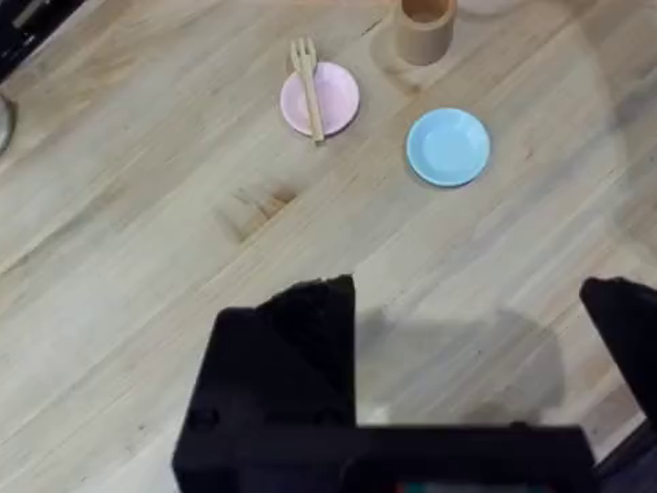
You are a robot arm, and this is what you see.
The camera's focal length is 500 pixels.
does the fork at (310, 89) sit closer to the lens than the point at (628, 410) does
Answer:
no
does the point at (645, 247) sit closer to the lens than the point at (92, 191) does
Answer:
yes
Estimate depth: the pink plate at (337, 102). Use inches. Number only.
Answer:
19.7
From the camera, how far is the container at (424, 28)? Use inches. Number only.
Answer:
17.7
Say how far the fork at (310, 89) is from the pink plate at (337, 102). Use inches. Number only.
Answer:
1.2
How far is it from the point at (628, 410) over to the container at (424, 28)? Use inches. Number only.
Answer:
15.0
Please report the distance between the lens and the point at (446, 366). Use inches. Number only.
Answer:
17.4
